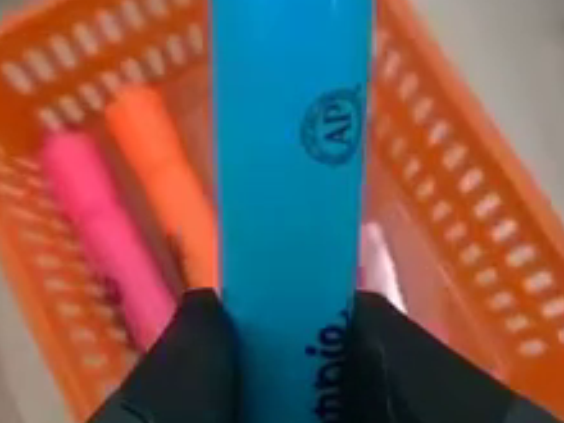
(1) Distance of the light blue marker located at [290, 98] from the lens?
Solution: ~8.8 cm
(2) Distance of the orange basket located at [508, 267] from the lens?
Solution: ~20.7 cm
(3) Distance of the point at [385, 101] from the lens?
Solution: ~22.3 cm
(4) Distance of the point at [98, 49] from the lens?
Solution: ~22.2 cm
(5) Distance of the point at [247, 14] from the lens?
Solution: ~8.6 cm
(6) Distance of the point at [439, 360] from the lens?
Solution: ~8.5 cm
